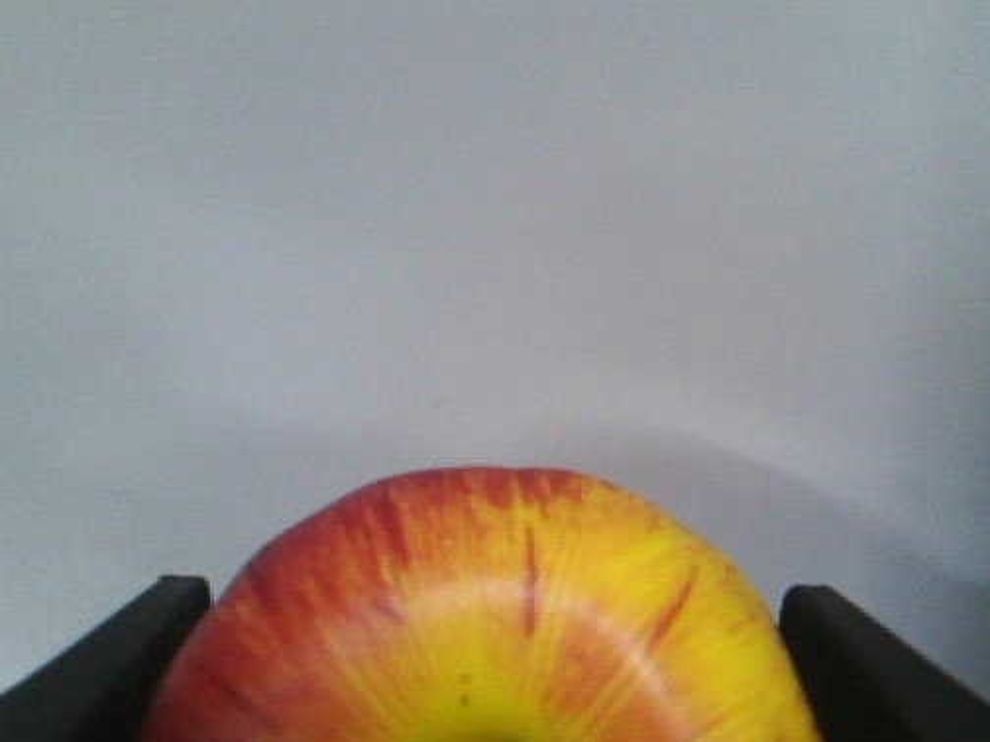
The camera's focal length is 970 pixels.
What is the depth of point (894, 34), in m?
0.123
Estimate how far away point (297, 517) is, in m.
0.169
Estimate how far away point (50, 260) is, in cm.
16.1
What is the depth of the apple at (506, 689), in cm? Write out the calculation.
Physical size ~ 6.1 cm
Edges: (160, 689), (800, 689)
Apparent size = 800 - 160 = 640 px
Depth = focal length * physical size / apparent size = 970 * 6.1 / 640 = 9.2 cm
